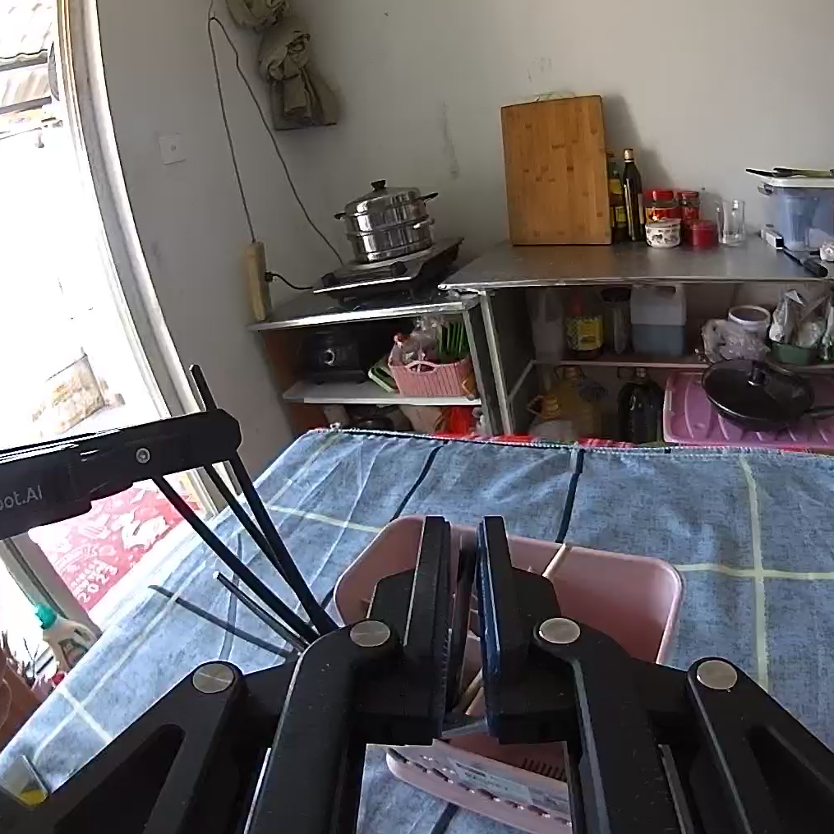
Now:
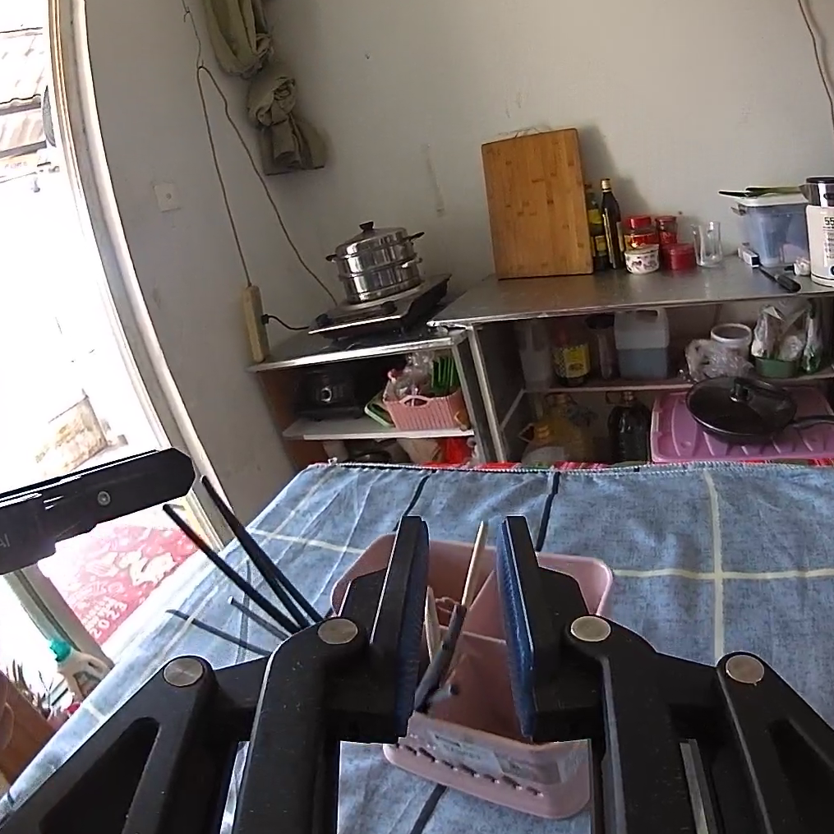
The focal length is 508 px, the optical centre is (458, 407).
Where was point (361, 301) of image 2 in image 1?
[370, 262]
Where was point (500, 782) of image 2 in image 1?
[524, 809]
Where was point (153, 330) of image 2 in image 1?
[152, 287]
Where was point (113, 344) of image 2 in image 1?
[110, 300]
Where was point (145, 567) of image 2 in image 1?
[137, 530]
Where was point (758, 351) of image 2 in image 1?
[777, 335]
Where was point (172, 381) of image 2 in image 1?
[170, 340]
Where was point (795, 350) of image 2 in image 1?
[814, 337]
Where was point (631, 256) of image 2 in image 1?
[651, 229]
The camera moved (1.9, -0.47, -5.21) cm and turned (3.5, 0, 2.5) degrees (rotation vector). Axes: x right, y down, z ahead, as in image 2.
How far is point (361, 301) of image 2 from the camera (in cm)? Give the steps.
Same point in image 1: (370, 262)
Lens distortion: small
With the camera's turn undone = (370, 262) rotated by (-3.5, 0, -2.5) degrees = (366, 299)
Shift in x = 366 - 361 = 5 px, too small to triangulate
Depth by eye ≈ 143.6 cm
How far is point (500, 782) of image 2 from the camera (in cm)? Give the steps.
Same point in image 1: (524, 809)
Lens distortion: too large to triangulate
Depth by eye ≈ 23.7 cm
